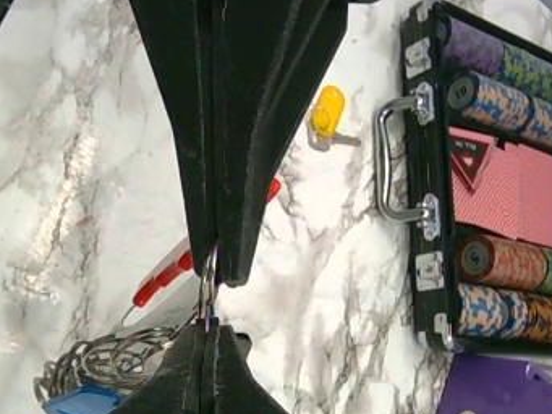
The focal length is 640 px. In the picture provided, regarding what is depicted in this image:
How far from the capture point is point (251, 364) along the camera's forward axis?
0.413 metres

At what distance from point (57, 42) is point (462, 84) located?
33.9 cm

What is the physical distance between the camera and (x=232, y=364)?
0.381 ft

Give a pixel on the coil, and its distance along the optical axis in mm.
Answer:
(106, 356), 169 mm

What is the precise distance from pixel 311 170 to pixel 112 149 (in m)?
0.157

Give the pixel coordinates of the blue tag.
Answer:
(80, 406)

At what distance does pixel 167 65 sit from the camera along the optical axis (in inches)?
5.03

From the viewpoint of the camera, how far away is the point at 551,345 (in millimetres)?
547

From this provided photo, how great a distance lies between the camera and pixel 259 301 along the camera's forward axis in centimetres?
42.8

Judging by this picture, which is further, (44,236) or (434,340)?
(434,340)

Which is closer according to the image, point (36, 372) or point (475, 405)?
point (36, 372)

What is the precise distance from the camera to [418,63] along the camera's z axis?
542 millimetres

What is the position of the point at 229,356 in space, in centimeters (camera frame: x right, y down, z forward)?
(-0.9, 2.9, 12.1)

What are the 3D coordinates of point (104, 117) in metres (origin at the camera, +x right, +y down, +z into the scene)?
(-0.107, -0.056, 0.396)

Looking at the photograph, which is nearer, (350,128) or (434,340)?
(434,340)

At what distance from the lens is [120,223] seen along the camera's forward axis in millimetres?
384

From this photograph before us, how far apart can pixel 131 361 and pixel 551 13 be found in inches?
28.42

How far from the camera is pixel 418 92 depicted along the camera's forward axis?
1.726 ft
